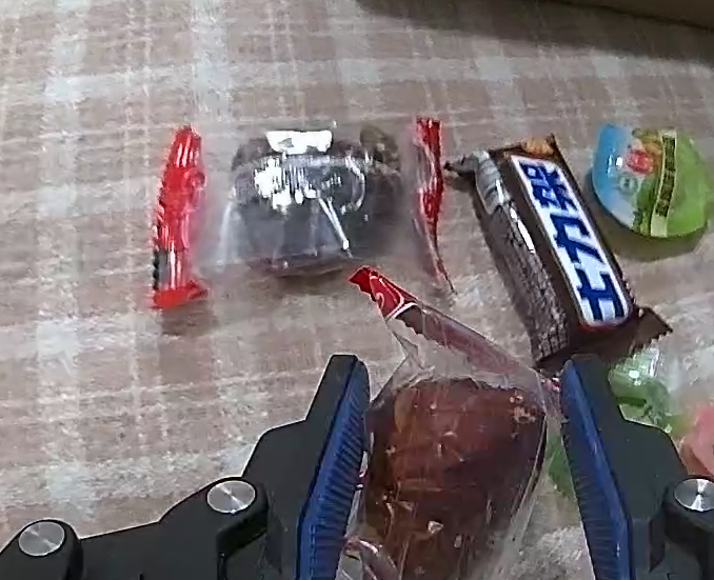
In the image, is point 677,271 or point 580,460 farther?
point 677,271

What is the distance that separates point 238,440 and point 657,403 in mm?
117

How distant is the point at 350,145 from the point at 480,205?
0.159 ft

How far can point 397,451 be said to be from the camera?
10.9cm

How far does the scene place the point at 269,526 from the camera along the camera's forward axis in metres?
0.083

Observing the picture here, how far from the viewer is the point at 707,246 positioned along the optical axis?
0.205 m

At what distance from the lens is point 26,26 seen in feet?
0.616

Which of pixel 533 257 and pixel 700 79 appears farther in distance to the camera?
pixel 700 79

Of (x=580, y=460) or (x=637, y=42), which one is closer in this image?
(x=580, y=460)

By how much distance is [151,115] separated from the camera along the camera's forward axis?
0.612 ft

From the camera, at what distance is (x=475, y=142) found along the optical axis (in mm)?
203

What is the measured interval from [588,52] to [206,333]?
0.171 m

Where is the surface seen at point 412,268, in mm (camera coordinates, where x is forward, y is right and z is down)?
(182, 15, -6)

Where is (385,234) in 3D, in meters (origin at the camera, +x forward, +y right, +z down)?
(0.172, 0.008, -0.015)

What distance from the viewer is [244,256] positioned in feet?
0.519

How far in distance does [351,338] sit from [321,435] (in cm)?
7.7

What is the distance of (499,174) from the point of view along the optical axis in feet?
0.586

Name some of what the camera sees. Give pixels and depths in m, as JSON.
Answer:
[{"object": "green jelly cup", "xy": [653, 180], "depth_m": 0.187}]
